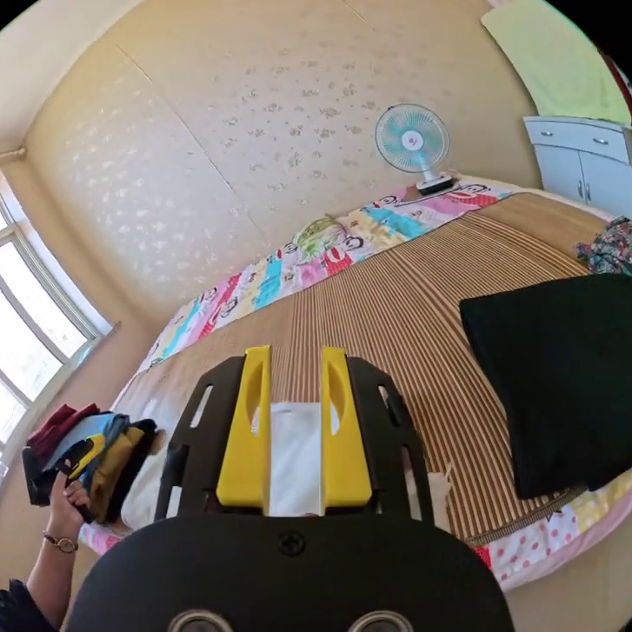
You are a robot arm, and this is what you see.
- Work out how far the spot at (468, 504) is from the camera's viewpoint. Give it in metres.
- Approximately 0.194 m.
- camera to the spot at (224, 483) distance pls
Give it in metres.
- It's 0.053 m away.
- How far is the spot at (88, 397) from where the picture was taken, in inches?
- It's 44.9 in away.
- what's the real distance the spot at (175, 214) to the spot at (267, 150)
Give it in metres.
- Close to 0.767 m.
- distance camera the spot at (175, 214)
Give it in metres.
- I'd say 1.491 m.
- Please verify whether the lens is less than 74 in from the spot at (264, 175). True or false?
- true
